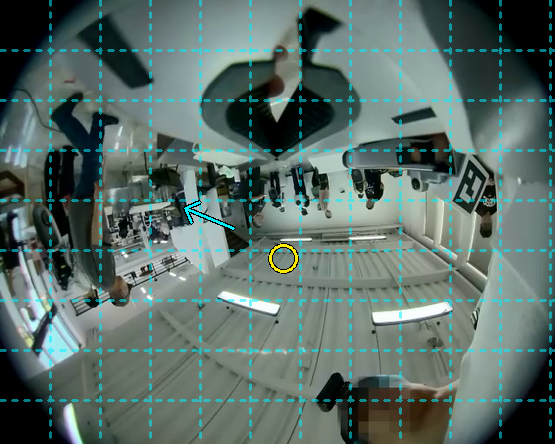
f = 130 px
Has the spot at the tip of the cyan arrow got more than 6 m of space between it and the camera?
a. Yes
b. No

b

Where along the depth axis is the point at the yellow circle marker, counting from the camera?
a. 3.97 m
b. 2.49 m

a

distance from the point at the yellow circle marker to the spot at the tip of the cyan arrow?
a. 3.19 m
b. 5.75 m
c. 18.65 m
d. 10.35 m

a

